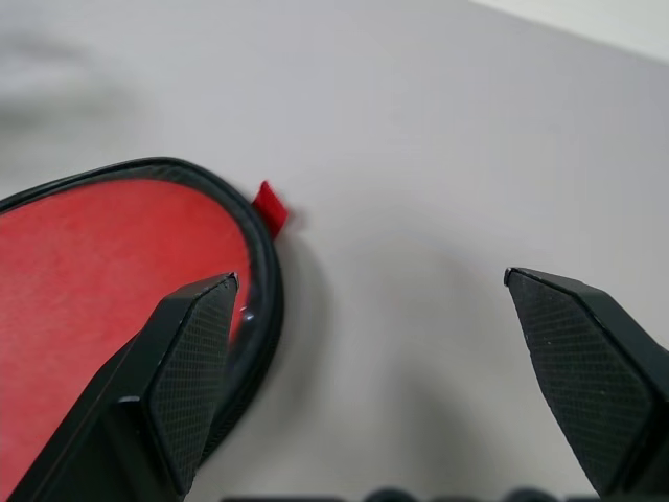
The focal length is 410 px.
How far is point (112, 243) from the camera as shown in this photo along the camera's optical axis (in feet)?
0.663

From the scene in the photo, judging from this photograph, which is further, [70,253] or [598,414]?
[70,253]

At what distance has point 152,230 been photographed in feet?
0.670

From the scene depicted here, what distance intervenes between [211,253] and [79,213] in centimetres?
8.1

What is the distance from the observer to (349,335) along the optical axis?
0.178 m

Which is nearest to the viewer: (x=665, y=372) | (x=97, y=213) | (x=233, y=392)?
(x=665, y=372)

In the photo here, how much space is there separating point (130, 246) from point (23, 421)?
0.275 feet

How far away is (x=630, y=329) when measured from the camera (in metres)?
0.068

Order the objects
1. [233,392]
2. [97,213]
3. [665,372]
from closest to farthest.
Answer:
[665,372]
[233,392]
[97,213]

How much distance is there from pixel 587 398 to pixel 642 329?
15 mm

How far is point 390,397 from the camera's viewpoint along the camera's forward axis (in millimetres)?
158

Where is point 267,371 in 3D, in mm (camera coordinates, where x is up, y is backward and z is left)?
(-49, -167, 26)

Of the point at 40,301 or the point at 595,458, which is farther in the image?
the point at 40,301

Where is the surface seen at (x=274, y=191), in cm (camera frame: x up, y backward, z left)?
(3.4, -22.9, 3.1)

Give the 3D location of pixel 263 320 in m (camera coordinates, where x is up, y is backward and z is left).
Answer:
(-0.028, -0.169, 0.027)

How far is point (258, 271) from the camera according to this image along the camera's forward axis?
0.605ft

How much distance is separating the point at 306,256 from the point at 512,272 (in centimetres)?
11.6

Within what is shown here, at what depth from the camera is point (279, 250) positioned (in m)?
0.206

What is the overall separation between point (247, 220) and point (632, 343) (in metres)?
0.165

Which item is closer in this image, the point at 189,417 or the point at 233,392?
the point at 189,417

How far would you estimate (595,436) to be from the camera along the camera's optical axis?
70mm

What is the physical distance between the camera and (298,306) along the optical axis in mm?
187
